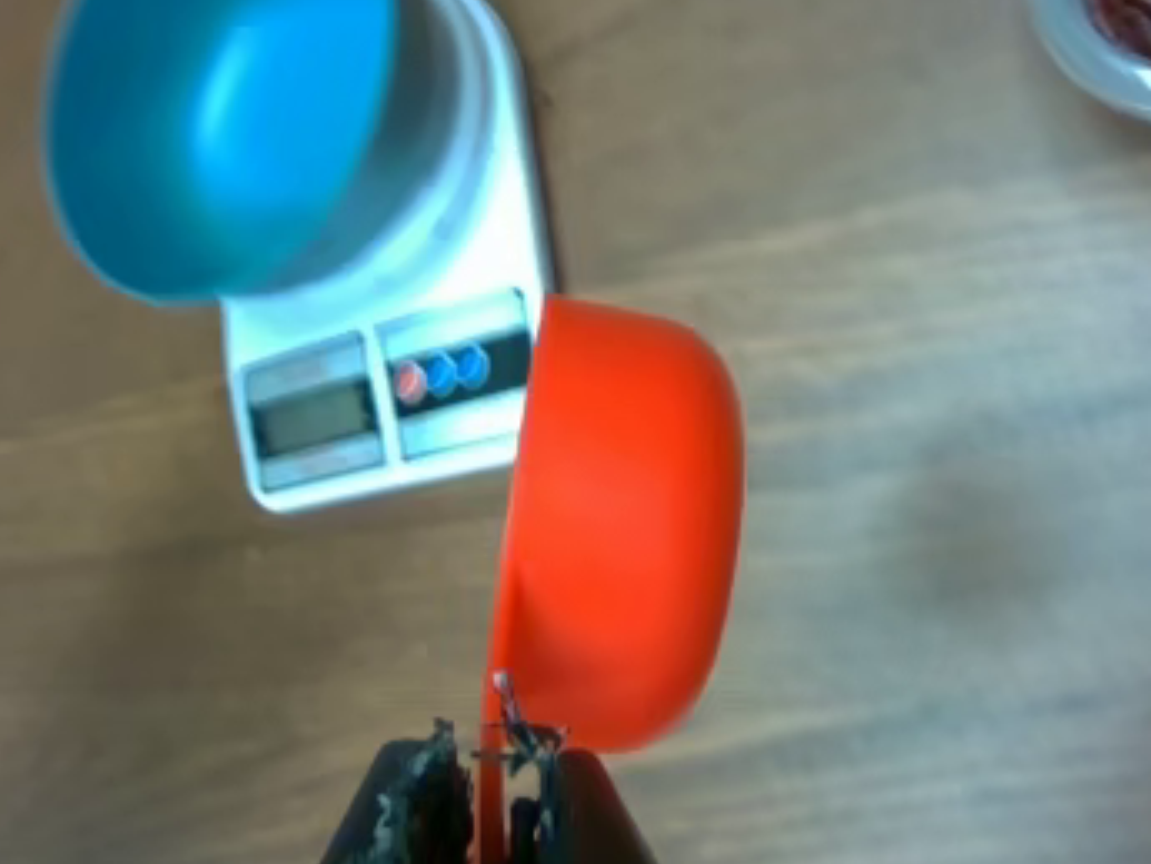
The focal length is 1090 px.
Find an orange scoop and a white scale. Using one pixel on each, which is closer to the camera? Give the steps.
Orange scoop: at (625, 482), depth ≈ 12.3 cm
White scale: at (381, 351), depth ≈ 43.2 cm
Depths: 12.3 < 43.2
Closer: orange scoop
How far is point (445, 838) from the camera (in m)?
0.075
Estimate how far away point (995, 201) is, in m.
0.347
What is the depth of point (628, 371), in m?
0.129
